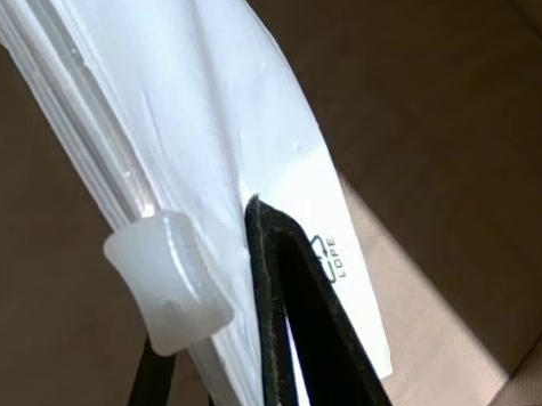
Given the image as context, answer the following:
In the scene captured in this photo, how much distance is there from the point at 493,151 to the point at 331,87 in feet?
0.26

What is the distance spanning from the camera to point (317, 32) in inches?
12.01

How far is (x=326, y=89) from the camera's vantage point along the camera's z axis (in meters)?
0.30

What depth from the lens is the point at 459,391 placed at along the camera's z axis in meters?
0.27

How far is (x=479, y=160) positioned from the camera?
1.051 feet

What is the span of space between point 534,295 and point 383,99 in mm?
98

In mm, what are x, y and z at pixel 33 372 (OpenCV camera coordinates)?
(-69, 49, 205)

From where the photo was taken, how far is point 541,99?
352 millimetres

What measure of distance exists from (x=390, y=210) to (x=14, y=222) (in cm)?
14.1

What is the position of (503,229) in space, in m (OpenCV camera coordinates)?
(0.091, 0.011, 0.312)

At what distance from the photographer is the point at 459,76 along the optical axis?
333 millimetres

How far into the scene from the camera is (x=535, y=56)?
1.184 ft

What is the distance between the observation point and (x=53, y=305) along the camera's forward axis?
0.704 feet

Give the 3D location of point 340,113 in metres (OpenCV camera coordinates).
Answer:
(0.025, -0.034, 0.295)

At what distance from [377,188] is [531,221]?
0.245ft

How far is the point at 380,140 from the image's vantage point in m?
0.30
